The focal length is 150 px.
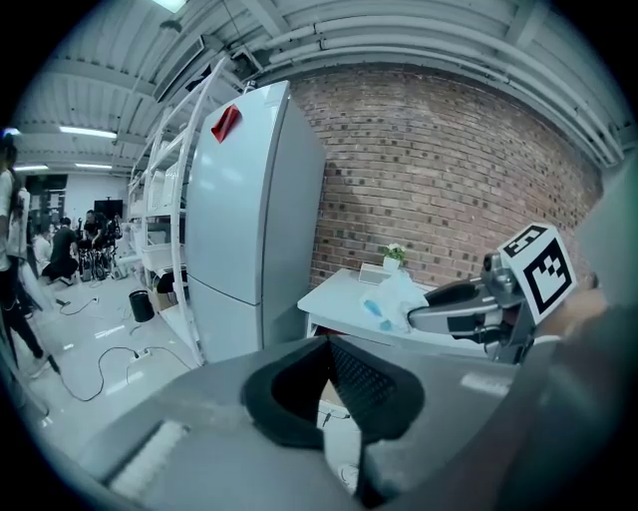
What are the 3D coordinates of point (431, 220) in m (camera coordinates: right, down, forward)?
(0.642, -0.229, 0.764)

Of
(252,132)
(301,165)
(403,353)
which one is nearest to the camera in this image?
(403,353)

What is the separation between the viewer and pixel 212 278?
21.25 inches

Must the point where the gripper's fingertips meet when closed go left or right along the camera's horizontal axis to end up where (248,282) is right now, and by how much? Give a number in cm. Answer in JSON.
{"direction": "left", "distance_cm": 25.9}

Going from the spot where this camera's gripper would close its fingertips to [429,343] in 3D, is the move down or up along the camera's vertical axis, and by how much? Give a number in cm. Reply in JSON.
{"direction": "down", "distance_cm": 17.5}

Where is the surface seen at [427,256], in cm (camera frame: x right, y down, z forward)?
(62.9, -1.0, 80.1)

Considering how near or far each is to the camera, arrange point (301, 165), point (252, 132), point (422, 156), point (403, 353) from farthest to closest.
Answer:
point (422, 156) > point (301, 165) > point (252, 132) > point (403, 353)

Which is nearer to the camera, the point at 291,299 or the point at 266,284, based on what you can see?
the point at 266,284

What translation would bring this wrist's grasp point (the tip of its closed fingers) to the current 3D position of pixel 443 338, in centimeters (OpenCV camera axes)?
(33.4, 17.5, 21.9)

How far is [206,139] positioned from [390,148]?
3.304 feet

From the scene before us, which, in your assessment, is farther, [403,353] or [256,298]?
[256,298]

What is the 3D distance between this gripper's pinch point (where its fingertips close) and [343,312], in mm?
349

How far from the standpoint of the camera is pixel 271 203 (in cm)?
48.6

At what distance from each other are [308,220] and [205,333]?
2.817ft

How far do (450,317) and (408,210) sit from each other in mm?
850

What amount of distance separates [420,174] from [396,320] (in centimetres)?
95.8

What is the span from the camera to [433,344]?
31.7 cm

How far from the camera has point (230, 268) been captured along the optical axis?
49.5cm

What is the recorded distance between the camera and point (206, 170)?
48.5 cm

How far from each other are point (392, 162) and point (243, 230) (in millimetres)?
912

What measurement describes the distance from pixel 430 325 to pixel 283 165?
24.09 inches

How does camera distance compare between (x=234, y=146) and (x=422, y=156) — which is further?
(x=422, y=156)

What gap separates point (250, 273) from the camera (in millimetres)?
469

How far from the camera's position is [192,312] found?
2.191 feet

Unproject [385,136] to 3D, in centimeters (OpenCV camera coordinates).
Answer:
(40.1, -78.6, 76.5)

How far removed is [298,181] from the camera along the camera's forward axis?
622 millimetres

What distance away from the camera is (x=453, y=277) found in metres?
0.757
